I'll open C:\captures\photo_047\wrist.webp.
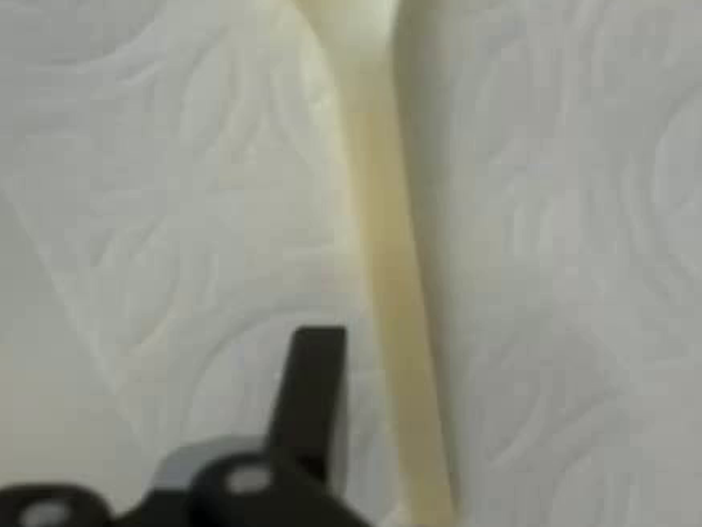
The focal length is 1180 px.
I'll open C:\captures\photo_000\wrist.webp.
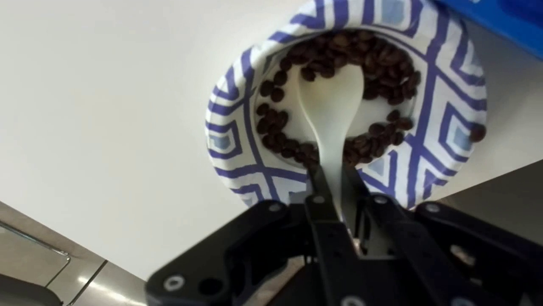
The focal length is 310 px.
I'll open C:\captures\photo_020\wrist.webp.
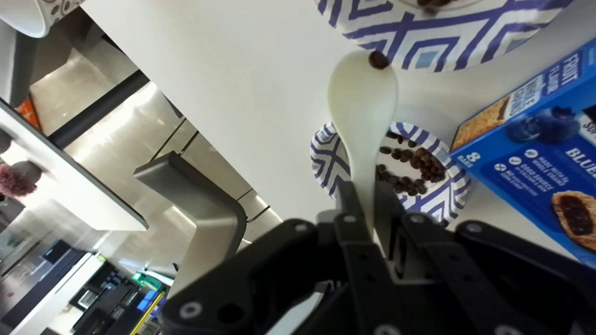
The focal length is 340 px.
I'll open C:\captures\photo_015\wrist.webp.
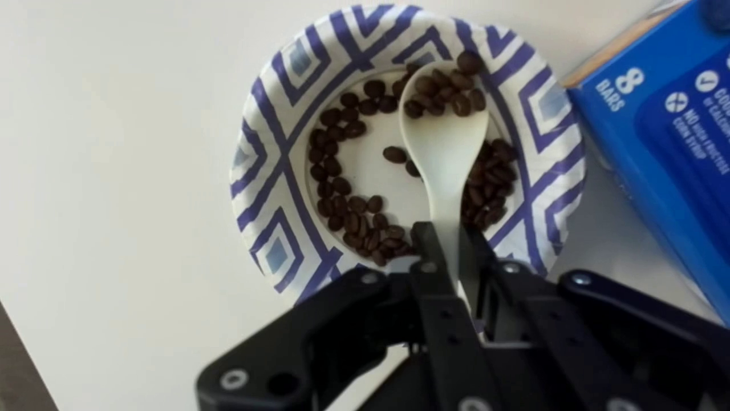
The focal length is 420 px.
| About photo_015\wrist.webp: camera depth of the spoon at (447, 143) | 17.4 centimeters |
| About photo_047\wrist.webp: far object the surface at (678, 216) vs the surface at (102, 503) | the surface at (678, 216) |
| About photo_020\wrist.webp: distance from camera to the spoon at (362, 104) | 17.6 centimeters |
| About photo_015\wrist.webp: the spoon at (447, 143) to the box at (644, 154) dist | 7.4 centimeters |
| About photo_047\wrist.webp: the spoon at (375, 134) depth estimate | 23.2 centimeters |
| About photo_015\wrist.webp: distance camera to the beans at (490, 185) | 19.8 centimeters |
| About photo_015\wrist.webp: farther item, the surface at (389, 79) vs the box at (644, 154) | the surface at (389, 79) |
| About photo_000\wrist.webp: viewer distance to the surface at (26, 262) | 167.5 centimeters |
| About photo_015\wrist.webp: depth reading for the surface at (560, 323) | 9.4 centimeters |
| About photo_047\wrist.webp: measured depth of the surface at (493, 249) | 23.4 centimeters |
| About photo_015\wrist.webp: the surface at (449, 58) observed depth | 17.3 centimeters |
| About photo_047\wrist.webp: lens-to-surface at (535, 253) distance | 23.4 centimeters |
